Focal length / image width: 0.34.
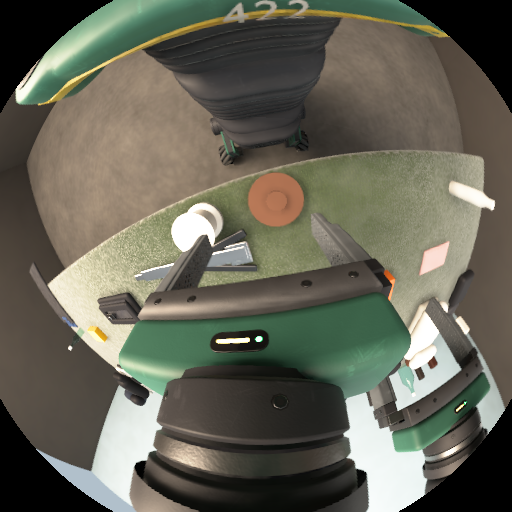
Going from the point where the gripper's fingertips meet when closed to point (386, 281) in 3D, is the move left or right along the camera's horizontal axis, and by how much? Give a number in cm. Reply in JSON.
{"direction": "right", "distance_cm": 6.0}

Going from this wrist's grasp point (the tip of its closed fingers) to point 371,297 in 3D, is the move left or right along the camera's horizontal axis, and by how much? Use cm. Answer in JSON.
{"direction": "right", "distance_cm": 3.6}

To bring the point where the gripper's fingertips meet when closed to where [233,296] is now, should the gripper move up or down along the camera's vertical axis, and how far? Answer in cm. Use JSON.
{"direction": "down", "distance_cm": 4.1}

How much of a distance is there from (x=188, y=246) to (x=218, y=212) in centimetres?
8.5

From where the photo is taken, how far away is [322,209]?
0.32 metres

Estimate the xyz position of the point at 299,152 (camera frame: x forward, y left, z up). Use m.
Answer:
(0.874, -0.250, 0.595)

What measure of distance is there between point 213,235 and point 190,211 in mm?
87

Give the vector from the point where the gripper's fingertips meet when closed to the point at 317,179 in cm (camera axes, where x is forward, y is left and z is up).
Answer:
(10.3, -10.8, 11.5)

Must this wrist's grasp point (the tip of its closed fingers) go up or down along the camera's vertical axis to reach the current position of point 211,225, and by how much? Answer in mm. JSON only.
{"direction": "up", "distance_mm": 24}

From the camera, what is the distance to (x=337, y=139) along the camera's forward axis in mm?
810

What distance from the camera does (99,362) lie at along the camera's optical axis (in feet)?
5.04

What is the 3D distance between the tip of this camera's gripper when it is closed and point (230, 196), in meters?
0.16

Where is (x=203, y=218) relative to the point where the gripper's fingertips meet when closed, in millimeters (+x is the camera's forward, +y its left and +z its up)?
(75, 85, 34)

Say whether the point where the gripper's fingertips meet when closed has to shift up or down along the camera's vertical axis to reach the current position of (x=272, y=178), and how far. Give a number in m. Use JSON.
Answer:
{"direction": "up", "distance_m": 0.108}

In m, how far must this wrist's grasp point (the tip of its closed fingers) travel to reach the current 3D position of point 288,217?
0.15

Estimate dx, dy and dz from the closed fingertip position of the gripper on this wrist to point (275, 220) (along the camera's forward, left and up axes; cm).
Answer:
(13.5, -3.2, 4.1)

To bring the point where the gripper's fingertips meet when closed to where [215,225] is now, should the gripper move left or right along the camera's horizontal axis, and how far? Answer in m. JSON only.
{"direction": "left", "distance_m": 0.078}

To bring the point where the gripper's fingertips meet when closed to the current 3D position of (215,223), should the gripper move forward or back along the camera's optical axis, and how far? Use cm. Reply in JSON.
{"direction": "forward", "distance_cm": 12.7}

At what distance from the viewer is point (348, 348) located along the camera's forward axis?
0.128 ft

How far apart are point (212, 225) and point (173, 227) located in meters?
0.07
